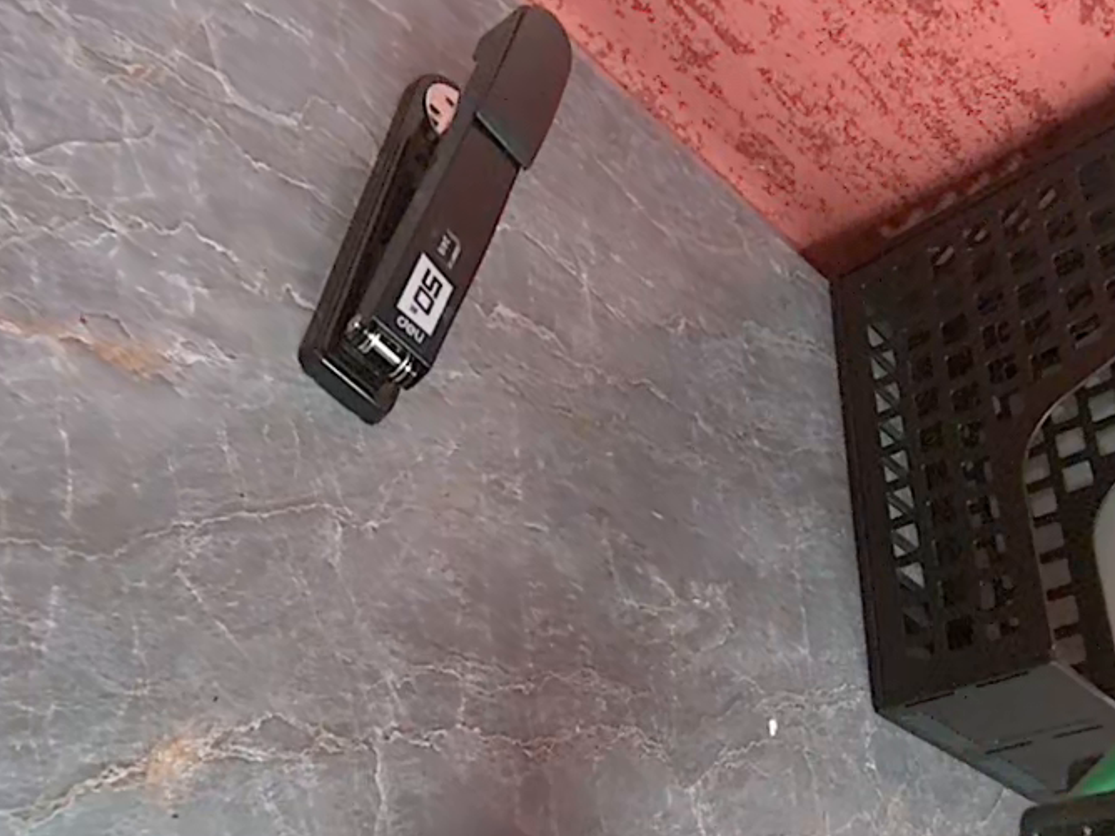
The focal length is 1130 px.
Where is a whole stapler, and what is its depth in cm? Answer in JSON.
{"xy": [443, 227], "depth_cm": 34.3}
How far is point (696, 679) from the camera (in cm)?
44.3
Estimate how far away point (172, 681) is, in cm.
27.6
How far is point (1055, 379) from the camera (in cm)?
53.8
